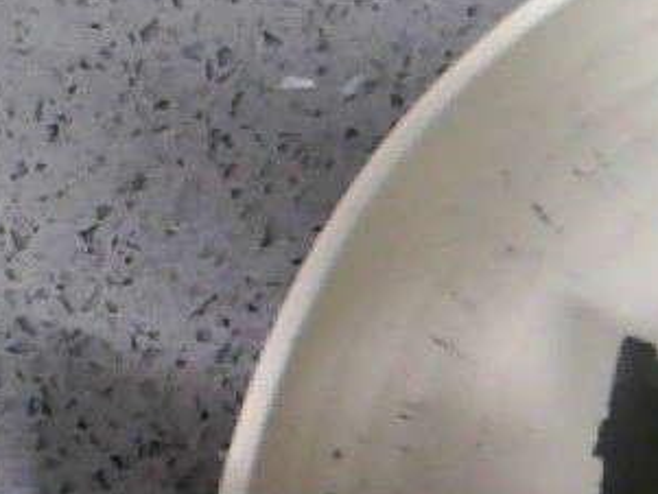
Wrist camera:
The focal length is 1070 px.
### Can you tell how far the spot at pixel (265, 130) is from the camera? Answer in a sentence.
The spot at pixel (265, 130) lies at roughly 155 mm from the camera.

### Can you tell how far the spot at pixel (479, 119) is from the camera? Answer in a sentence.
The spot at pixel (479, 119) lies at roughly 141 mm from the camera.

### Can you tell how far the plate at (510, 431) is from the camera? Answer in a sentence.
The plate at (510, 431) lies at roughly 146 mm from the camera.

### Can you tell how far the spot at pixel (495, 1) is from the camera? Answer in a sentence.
The spot at pixel (495, 1) lies at roughly 157 mm from the camera.

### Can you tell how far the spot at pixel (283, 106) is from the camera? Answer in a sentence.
The spot at pixel (283, 106) lies at roughly 155 mm from the camera.

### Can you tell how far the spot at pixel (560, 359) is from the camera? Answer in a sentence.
The spot at pixel (560, 359) lies at roughly 148 mm from the camera.

